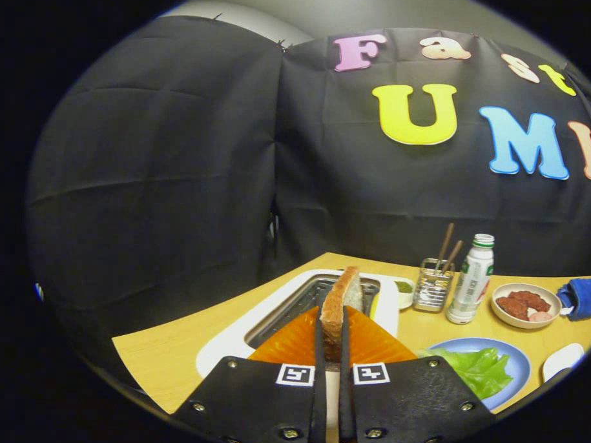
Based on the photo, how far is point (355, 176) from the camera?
2.337ft

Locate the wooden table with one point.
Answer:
[170,357]

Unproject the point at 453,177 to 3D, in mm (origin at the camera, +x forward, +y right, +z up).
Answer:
(517, 488, 165)

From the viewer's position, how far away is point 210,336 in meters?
0.33

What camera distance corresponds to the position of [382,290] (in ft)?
0.63

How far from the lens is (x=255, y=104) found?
0.78m

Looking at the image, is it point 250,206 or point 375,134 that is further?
point 250,206

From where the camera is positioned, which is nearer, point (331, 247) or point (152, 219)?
point (152, 219)

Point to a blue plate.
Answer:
(515, 366)

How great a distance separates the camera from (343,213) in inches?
29.79

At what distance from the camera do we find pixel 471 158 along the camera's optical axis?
471 mm

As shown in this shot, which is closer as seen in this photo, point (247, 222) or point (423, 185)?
point (423, 185)

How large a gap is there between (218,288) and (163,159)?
58.2 centimetres

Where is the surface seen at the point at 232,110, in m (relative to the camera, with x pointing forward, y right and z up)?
(0.713, -0.274, 0.506)

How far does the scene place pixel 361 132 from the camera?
0.68 metres

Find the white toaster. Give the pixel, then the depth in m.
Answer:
(248, 328), 0.150 m

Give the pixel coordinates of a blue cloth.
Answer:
(585, 298)

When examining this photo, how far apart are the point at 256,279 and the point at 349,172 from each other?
650 millimetres

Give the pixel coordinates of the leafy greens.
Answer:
[480,367]

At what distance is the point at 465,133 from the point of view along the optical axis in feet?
1.53

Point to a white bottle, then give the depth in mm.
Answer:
[473, 279], 251 mm

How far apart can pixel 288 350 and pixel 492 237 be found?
361mm

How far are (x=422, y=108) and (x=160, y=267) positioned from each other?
1093mm
